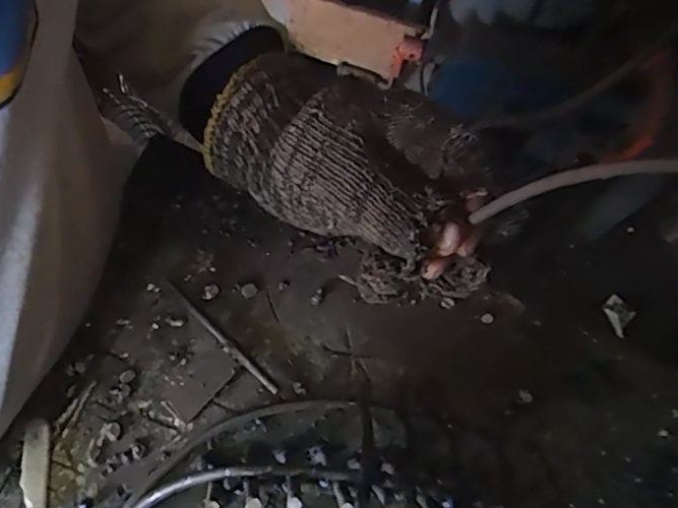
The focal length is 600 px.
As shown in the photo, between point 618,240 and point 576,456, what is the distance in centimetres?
105.6

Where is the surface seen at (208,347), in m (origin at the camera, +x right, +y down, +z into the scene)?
(-0.070, 0.051, 0.321)

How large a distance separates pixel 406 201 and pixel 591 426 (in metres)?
0.18

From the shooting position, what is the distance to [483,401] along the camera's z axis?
33.0 centimetres

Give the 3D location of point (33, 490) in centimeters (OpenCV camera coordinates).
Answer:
(-15.1, 11.6, 28.9)

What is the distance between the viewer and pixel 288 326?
331 millimetres

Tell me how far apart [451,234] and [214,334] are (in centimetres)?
14.2

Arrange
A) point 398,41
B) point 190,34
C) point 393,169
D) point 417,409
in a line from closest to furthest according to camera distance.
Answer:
1. point 393,169
2. point 190,34
3. point 417,409
4. point 398,41

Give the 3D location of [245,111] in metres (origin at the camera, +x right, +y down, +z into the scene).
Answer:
(-0.045, -0.068, 0.285)

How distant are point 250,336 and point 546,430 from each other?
16.8 centimetres

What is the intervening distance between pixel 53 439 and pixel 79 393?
0.083 feet

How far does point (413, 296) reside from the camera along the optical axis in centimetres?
33.8

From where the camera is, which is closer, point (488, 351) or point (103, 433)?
point (103, 433)

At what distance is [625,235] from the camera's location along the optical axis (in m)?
1.28

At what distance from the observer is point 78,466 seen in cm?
29.9

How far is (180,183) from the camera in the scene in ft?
1.12

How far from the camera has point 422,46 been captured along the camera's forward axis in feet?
3.37

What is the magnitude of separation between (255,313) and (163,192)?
0.09 metres

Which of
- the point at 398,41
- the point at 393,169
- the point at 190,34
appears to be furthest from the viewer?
the point at 398,41

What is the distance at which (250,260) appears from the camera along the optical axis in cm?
33.7

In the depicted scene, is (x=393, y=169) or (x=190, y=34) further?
(x=190, y=34)

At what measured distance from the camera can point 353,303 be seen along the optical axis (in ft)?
1.10

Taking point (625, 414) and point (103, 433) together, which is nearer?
point (103, 433)
